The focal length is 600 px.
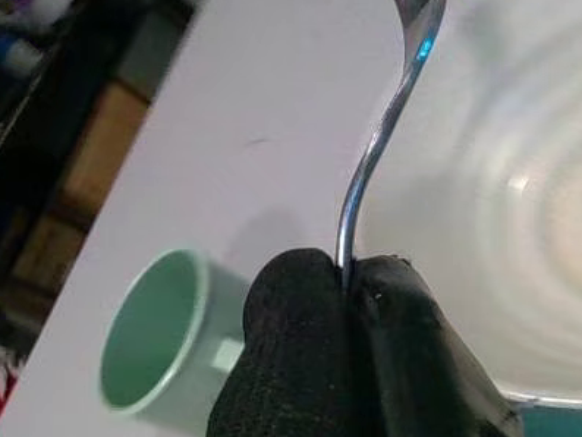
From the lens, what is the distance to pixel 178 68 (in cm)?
73.8

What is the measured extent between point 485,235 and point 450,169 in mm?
26

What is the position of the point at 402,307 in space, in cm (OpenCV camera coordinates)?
(1.4, 1.1, 7.5)

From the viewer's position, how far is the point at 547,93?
206 mm

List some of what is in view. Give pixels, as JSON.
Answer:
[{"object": "fork", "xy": [420, 18]}]

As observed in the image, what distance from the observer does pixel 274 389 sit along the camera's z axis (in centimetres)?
6.3

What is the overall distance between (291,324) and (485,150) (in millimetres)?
161

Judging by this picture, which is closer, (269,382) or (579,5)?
(269,382)

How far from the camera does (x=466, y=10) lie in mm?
205

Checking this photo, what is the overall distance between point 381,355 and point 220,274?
0.709 feet

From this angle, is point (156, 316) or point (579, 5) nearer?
point (579, 5)

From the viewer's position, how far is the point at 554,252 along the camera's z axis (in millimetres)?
194

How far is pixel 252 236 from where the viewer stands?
1.322 ft

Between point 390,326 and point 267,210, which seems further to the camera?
point 267,210

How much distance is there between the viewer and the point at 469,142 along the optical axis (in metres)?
0.21

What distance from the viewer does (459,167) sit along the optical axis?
0.21 metres

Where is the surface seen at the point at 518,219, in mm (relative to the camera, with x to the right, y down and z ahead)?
(77, 0, 205)

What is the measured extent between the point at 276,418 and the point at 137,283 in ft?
0.87
